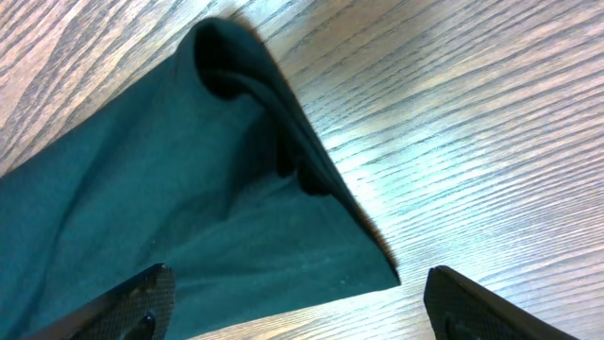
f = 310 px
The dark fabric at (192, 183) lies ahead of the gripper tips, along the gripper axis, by 9 centimeters.
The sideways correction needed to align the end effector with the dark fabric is 6 centimeters left.
